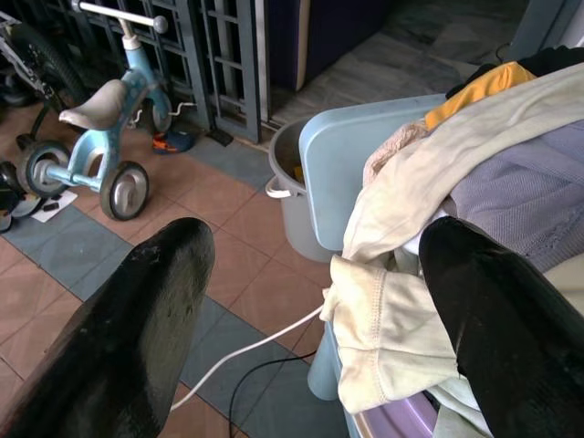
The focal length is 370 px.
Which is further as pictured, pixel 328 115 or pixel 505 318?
pixel 328 115

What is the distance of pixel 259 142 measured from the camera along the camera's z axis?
1.309 meters

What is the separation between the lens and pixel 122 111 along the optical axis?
111.4 cm

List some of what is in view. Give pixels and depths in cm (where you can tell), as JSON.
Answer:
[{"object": "hanging cream cuff", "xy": [383, 329], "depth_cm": 24.9}, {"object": "white cord", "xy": [257, 345]}]

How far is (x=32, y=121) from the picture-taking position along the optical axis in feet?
4.485

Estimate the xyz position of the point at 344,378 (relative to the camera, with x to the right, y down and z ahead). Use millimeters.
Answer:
(35, 116, 268)

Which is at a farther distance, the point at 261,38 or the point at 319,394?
the point at 261,38

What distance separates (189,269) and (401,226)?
0.236 metres

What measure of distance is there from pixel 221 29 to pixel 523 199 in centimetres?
110.6

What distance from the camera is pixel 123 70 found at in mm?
1396

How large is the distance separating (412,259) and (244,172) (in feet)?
3.233

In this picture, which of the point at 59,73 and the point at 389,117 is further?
the point at 59,73

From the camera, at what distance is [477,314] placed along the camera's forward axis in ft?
0.246

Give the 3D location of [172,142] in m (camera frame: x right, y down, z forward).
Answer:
(-0.416, -0.250, 1.273)

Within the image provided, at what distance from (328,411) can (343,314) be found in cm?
63.1

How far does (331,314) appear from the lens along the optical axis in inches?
12.80

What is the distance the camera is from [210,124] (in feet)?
4.365

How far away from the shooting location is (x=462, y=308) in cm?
8.1
